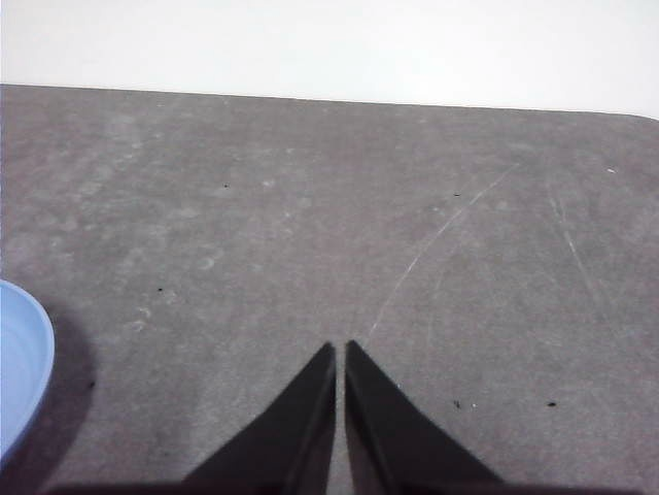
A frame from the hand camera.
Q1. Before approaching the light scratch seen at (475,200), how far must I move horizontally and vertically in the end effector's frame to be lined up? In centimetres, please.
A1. Right 13.1 centimetres and down 4.8 centimetres

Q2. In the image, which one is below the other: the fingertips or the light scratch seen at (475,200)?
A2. The fingertips

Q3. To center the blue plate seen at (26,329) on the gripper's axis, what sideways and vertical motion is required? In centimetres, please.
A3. Left 17.2 centimetres and down 6.3 centimetres

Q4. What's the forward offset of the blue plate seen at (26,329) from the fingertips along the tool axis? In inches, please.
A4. 4.7 inches

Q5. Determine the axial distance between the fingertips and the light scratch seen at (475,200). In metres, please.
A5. 0.326 metres

